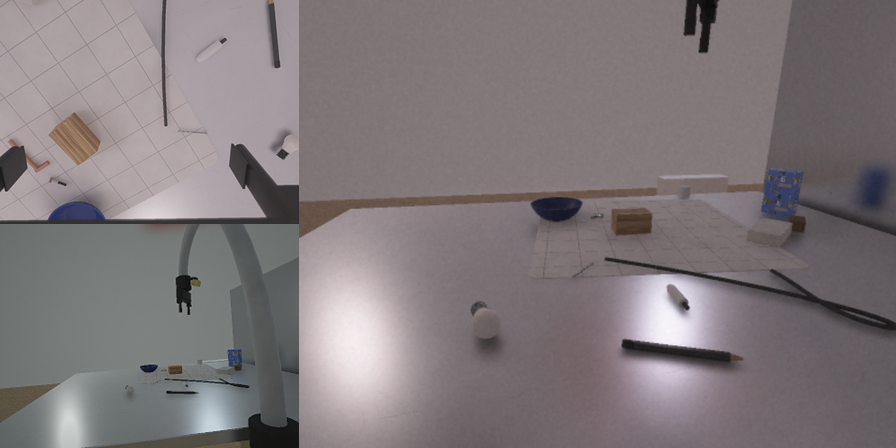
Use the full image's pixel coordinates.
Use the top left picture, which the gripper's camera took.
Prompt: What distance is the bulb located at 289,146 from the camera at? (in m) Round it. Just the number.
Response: 0.44

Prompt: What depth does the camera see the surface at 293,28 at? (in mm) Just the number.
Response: 398

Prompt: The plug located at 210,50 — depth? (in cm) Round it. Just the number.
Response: 39

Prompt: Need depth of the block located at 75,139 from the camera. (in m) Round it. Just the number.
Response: 0.40

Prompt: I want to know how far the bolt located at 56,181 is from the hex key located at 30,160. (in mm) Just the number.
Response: 59

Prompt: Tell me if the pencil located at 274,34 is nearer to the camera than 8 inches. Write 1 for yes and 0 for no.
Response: 0

